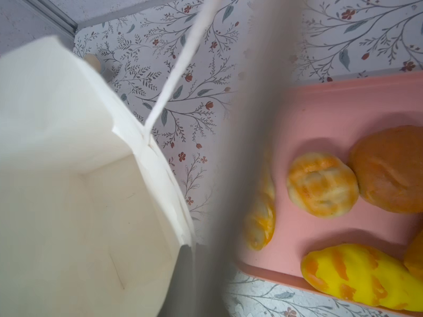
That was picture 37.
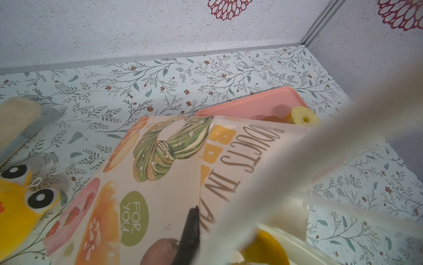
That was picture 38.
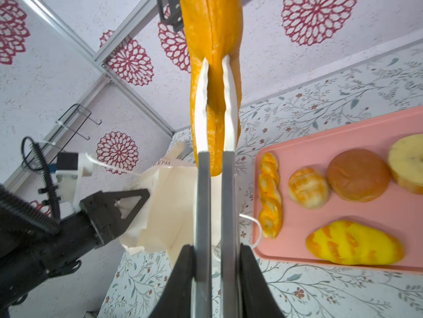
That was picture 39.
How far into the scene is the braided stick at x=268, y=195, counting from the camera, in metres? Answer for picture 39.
About 0.400 m
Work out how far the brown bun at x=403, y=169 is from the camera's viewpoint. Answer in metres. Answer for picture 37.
About 0.209 m
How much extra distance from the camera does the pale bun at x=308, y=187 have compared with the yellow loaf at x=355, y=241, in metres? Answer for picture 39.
About 0.073 m
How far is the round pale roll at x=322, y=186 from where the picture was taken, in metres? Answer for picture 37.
About 0.228 m
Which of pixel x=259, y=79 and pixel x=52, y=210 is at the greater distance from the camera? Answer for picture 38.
Pixel x=259, y=79
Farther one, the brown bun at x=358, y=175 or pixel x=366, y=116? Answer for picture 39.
Pixel x=366, y=116
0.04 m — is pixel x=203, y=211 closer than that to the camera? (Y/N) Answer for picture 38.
N
